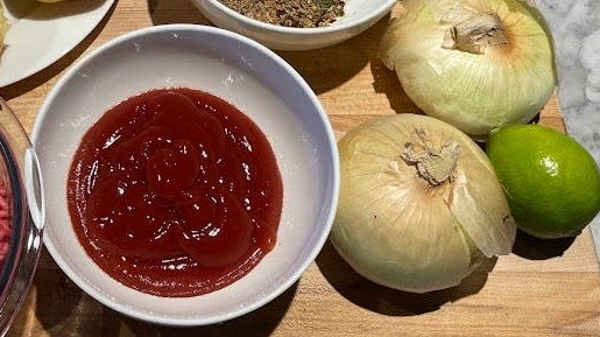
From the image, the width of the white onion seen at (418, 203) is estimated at 9.1 centimetres.
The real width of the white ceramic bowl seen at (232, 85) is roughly 15.7 centimetres.
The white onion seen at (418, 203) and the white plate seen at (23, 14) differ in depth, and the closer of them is the white onion.
